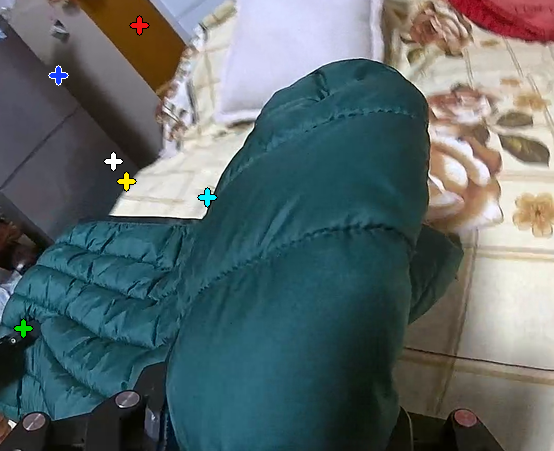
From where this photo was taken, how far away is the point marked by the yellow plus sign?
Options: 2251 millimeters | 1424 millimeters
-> 1424 millimeters
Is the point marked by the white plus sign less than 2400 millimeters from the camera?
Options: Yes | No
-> Yes
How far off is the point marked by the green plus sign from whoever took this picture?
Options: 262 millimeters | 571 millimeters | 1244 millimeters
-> 262 millimeters
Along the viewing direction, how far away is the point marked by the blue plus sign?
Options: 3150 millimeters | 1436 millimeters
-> 1436 millimeters
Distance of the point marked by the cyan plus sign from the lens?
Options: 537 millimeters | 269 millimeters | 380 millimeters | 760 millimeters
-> 537 millimeters
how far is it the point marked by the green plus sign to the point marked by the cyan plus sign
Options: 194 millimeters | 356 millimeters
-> 356 millimeters
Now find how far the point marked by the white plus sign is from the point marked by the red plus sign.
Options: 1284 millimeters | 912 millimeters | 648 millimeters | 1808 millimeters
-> 648 millimeters
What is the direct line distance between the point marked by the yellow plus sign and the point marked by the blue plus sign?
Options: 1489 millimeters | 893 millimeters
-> 893 millimeters
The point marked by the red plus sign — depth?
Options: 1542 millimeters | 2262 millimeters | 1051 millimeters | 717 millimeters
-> 1051 millimeters
